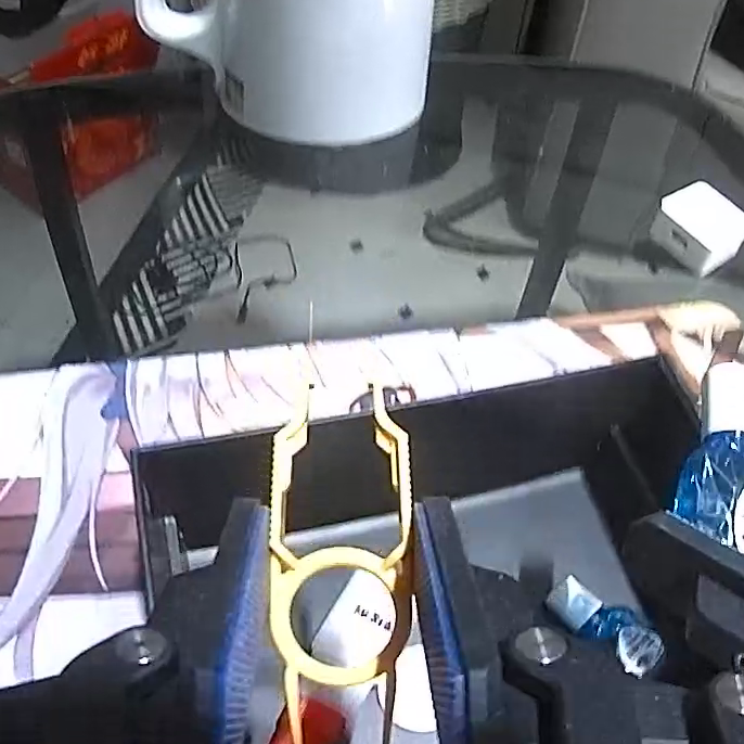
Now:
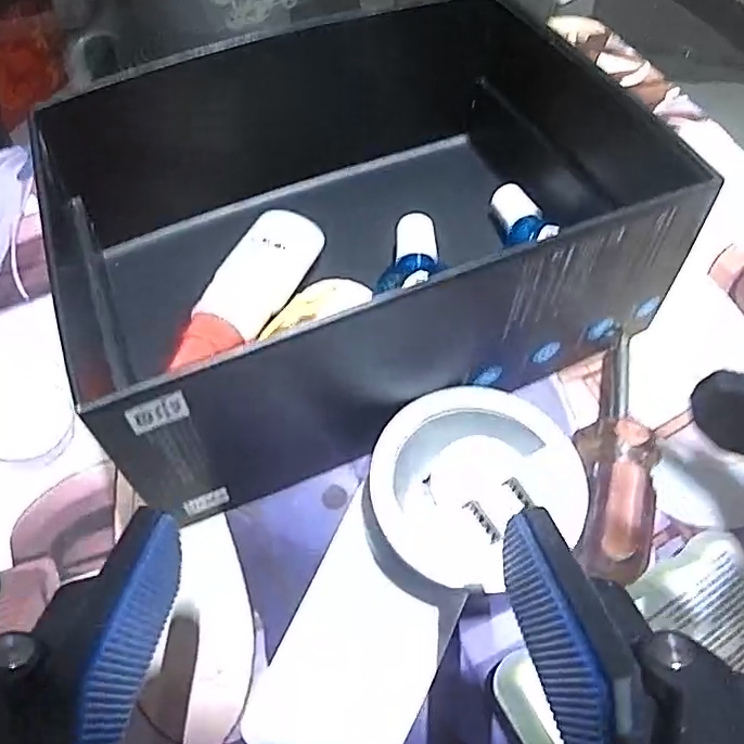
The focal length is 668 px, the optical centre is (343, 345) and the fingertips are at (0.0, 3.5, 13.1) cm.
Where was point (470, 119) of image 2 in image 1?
[592, 461]
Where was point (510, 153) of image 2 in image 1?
[623, 512]
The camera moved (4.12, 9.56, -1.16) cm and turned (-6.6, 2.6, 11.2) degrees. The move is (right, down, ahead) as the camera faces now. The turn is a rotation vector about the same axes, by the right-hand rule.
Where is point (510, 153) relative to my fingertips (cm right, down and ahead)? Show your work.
Match in image 1: (623, 512)
Lens distortion: too large to triangulate
Depth ~ 25.4 cm
Right of the camera ~ 6.7 cm
Down from the camera ~ -7.7 cm
Offset = (right, down, depth) - fingertips = (6.7, -7.7, 25.4) - (0.0, 3.5, 13.1) = (6.7, -11.2, 12.3) cm
Between the fingers? no
